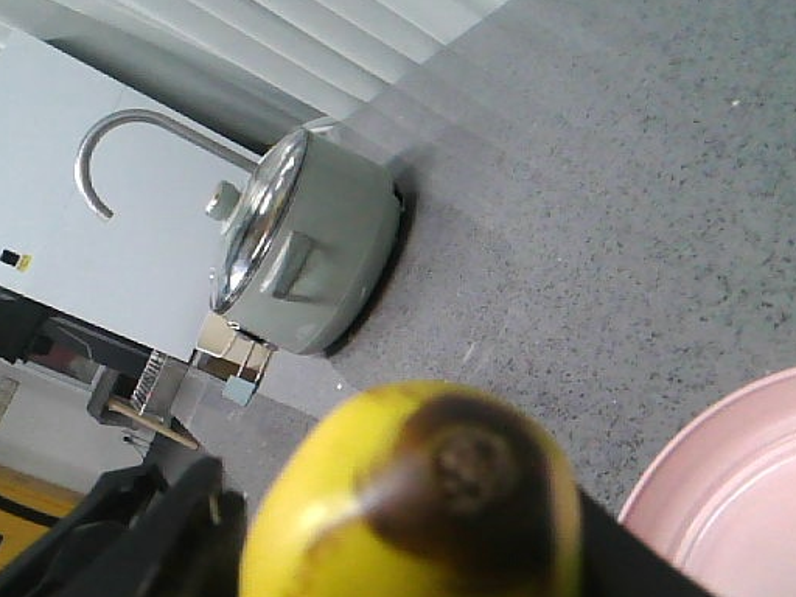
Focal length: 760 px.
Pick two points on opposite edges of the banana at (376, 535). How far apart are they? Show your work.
Physical size: about 3.4 cm
Edges: (247, 535), (579, 535)
Apparent size = 579 - 247 = 332 px
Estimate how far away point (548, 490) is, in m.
0.075
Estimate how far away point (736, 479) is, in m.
0.324
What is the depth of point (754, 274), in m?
0.377
